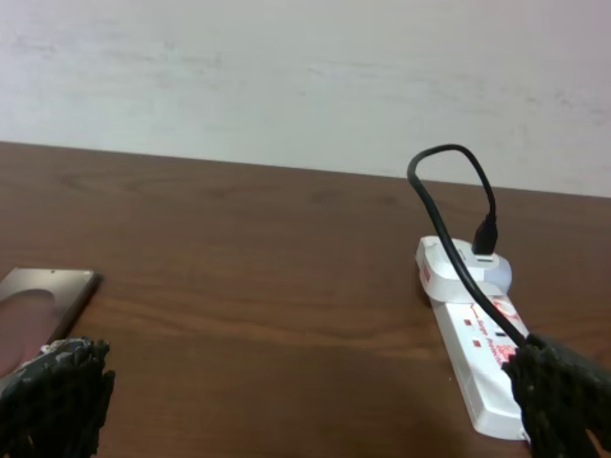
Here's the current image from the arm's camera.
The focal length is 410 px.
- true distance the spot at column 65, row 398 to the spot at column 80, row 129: 0.62 m
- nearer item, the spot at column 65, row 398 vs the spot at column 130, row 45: the spot at column 65, row 398
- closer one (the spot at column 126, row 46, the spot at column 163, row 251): the spot at column 163, row 251
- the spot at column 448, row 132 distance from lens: 0.58 m
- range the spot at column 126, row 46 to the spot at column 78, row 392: 0.57 m
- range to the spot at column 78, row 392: 0.09 m
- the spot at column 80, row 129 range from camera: 0.60 m
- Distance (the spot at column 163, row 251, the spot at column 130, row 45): 0.30 m
